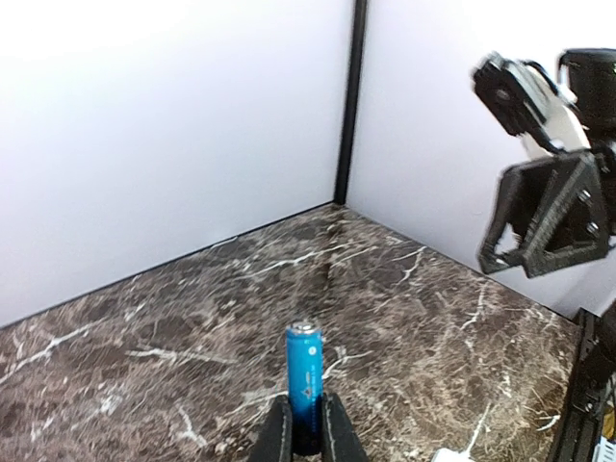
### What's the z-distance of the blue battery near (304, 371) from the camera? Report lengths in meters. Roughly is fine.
Roughly 0.09 m from the viewpoint.

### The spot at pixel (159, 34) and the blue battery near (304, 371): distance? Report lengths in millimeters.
Approximately 582 mm.

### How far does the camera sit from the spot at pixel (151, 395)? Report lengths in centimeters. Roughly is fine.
Approximately 36 cm.

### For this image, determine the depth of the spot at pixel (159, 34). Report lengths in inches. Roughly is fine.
About 18 in from the camera.

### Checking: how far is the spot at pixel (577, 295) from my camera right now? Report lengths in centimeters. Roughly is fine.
It's 56 cm away.

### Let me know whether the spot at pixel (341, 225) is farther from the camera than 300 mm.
Yes.

